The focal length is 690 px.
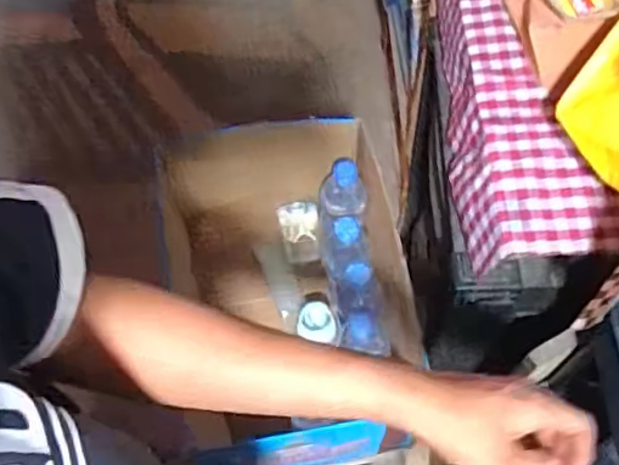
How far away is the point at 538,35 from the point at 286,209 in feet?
1.68

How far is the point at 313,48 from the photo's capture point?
1.76 meters

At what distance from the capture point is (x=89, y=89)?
70.89 inches

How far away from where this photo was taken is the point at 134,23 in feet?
5.97

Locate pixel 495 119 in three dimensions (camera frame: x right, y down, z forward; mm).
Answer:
(202, -122, 742)

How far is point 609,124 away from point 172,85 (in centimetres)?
140.8

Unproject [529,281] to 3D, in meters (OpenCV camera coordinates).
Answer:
(0.255, 0.057, 0.784)

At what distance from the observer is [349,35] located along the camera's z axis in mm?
1802

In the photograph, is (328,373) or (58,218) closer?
(58,218)

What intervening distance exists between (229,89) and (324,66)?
0.25 meters

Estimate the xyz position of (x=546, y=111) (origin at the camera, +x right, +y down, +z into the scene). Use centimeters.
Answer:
(25.7, -13.1, 73.6)

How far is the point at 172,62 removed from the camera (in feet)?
5.96

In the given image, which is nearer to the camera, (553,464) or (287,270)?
(553,464)

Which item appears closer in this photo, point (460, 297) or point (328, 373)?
point (328, 373)

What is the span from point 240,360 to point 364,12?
153.9 centimetres

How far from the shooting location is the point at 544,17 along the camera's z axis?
708mm

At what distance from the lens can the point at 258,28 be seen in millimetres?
1799

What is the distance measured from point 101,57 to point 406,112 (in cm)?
88.9

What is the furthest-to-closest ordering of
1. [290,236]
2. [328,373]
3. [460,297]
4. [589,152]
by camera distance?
[290,236] → [460,297] → [589,152] → [328,373]

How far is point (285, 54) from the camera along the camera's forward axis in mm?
1752

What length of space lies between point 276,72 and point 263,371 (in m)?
1.41

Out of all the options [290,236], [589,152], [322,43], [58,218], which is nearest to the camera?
[58,218]

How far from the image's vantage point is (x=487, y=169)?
2.390 feet
